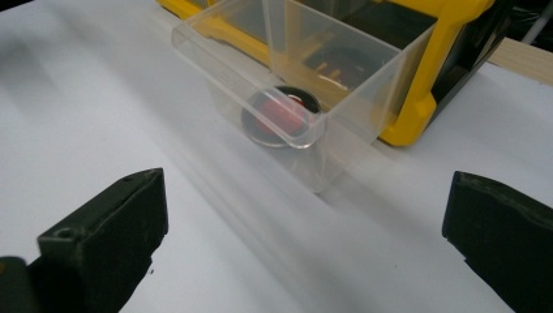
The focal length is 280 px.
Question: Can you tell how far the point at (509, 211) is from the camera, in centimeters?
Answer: 6.7 centimeters

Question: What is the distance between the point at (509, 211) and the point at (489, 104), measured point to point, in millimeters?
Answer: 238 millimeters

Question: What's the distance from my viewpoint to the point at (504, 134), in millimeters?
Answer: 233 millimeters

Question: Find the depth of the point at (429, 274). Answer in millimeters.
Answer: 177 millimeters

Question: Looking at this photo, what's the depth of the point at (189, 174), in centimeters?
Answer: 23.3 centimeters

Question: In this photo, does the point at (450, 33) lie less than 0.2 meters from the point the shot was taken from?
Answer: yes

